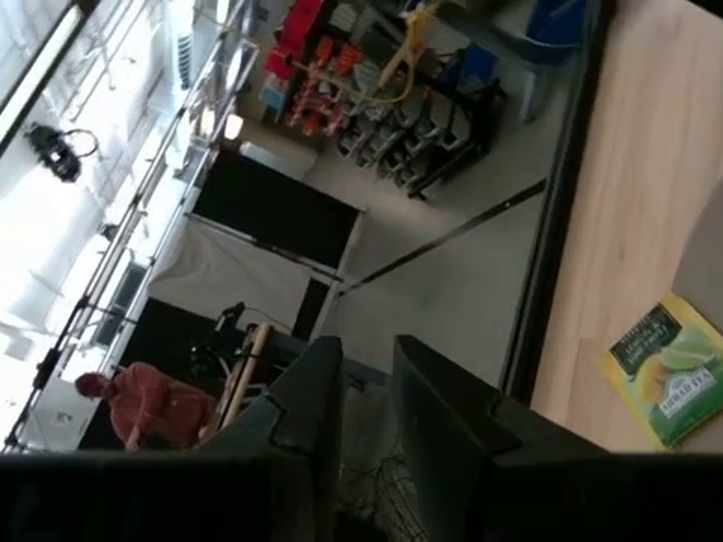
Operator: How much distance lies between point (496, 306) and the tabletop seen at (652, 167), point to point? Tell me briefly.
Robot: Approximately 1.82 metres.
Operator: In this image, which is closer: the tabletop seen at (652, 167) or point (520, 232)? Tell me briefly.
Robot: The tabletop seen at (652, 167) is nearer.
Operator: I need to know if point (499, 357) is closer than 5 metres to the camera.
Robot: yes
